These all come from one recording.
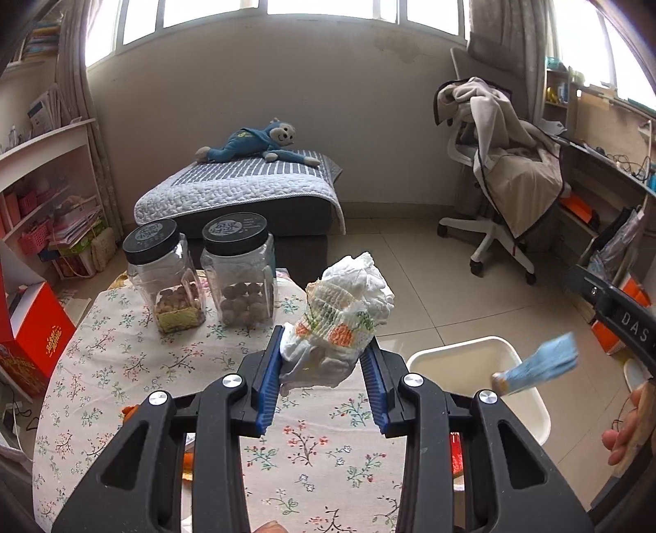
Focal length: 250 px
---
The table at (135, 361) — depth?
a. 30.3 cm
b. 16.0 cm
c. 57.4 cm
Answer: a.
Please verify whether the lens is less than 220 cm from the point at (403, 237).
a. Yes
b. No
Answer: a.
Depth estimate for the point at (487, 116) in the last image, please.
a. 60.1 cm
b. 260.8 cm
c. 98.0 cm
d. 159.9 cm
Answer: a.
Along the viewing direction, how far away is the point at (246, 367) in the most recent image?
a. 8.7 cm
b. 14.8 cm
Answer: a.
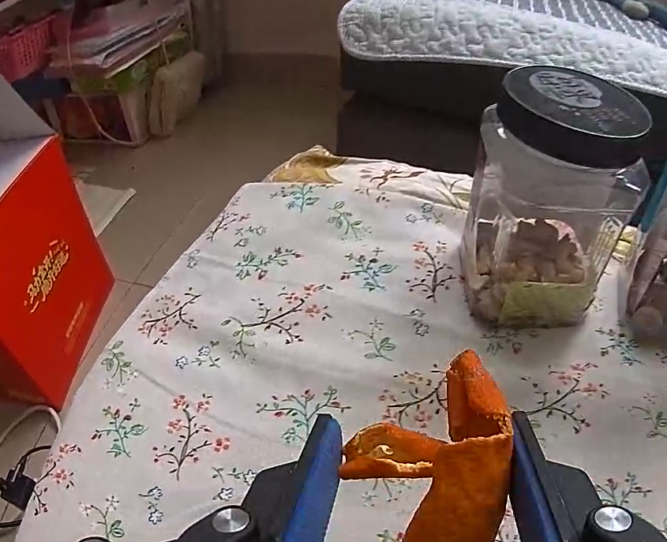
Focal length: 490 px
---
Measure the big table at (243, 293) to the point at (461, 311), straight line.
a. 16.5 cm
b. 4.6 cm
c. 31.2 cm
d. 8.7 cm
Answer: a.
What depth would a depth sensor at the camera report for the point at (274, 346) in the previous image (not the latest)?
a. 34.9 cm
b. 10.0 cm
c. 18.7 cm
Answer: b.
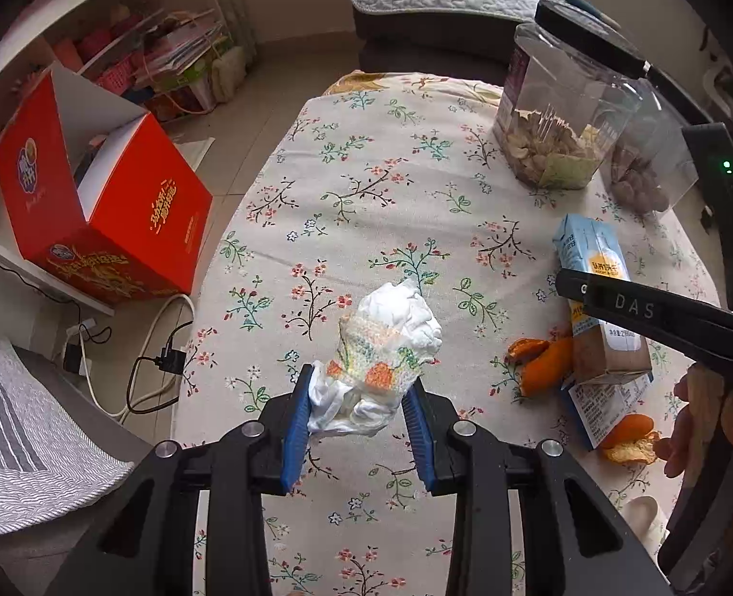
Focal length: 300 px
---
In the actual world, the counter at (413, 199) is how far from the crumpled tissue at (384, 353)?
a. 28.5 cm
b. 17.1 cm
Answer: b.
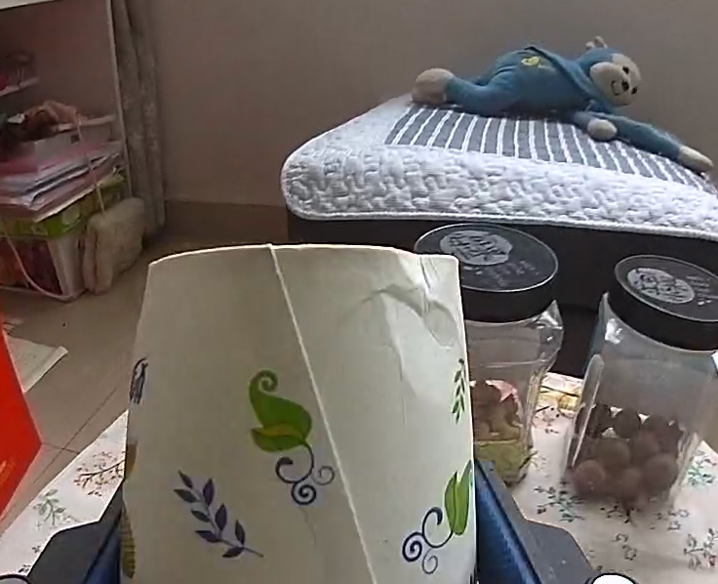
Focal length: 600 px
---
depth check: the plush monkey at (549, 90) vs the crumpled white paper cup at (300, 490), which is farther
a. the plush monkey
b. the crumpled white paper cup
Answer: a.
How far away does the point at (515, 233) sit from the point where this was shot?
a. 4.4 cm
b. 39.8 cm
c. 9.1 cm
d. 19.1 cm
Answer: b.
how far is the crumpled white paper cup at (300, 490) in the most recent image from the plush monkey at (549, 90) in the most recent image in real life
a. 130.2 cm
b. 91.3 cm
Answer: b.
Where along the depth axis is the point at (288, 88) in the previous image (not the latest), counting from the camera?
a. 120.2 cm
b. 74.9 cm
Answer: b.
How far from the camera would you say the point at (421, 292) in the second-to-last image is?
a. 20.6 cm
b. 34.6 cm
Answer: a.
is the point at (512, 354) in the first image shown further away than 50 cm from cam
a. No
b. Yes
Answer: a.
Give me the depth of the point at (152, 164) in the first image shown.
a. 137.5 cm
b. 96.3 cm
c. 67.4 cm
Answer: b.
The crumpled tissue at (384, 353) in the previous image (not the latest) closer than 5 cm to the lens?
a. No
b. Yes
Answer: a.
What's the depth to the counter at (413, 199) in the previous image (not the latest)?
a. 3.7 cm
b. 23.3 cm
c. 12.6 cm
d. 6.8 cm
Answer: b.
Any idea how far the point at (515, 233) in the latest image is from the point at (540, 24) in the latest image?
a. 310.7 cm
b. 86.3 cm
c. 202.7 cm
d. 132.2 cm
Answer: b.
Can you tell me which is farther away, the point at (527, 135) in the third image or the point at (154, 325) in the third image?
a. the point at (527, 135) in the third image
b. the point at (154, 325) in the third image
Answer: b.
